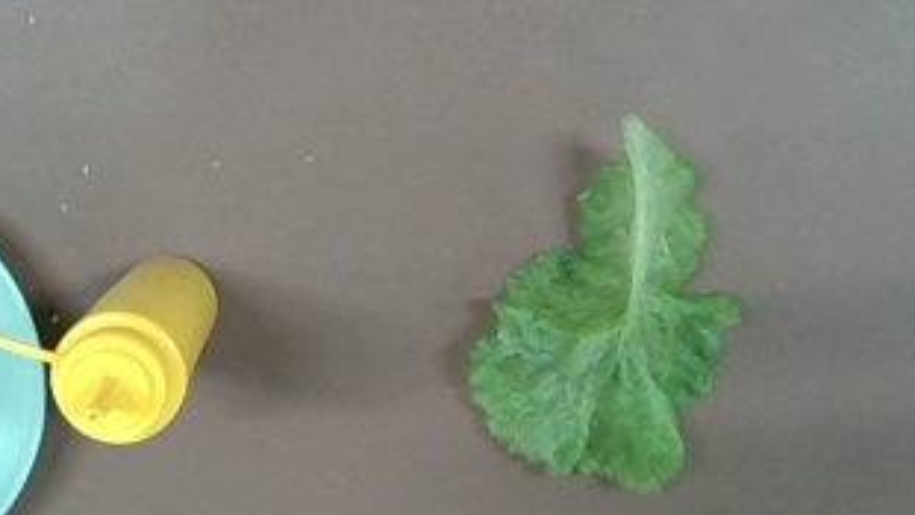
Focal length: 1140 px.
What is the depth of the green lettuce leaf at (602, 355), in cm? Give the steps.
True span ≈ 15.5 cm
Edges: (548, 470), (691, 167)
Span in the image = √((691 − 548)² + (470 − 167)²) = 335 px
Distance from the camera = focal length × true span ÷ span in the image = 1140 × 15.5 ÷ 335 = 52.7 cm
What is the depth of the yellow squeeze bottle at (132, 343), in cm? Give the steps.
True span ≈ 4.5 cm
Edges: (94, 305), (184, 394)
Span in the image = √((184 − 94)² + (394 − 305)²) = 127 px
Distance from the camera = focal length × true span ÷ span in the image = 1140 × 4.5 ÷ 127 = 40.4 cm
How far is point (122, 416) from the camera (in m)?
0.388
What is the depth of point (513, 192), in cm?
53.0
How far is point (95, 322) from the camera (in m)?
0.402
